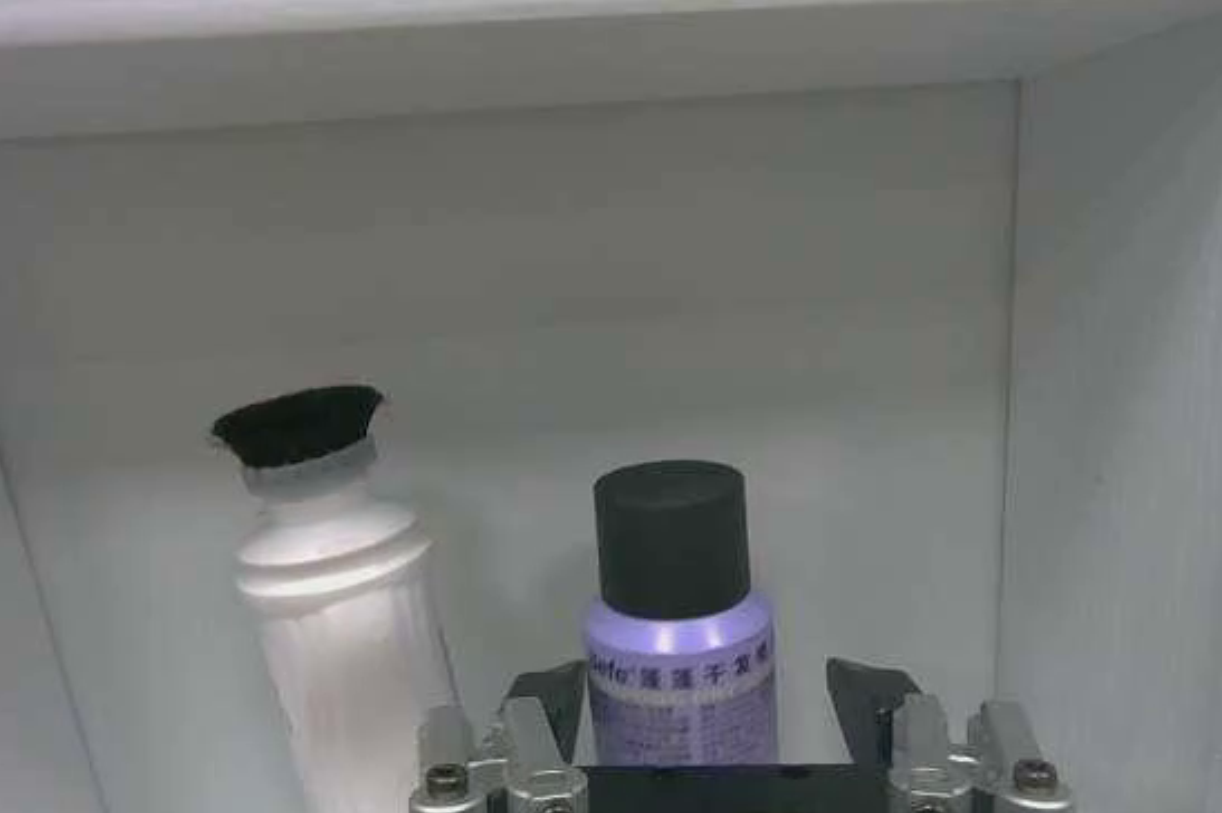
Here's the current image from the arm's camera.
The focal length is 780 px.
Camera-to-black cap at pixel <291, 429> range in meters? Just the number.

0.14

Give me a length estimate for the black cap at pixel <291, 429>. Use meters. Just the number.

0.03

